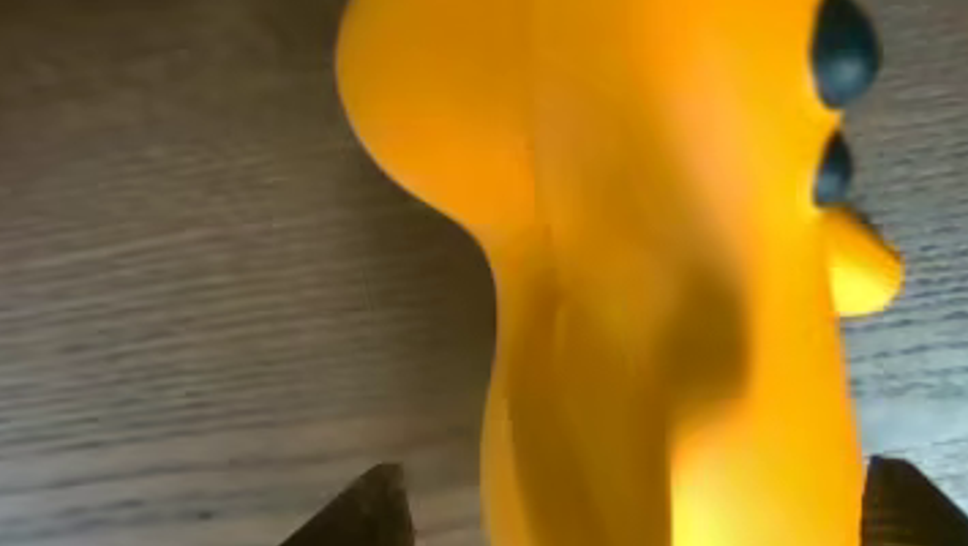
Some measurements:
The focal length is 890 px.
Tell me how much farther the gripper must advance to line up with the orange toy. I need it in cm. Digits only.
2.0

How far must the end effector travel sideways and vertically to aim directly at the orange toy in cm?
left: 0.1; up: 4.6

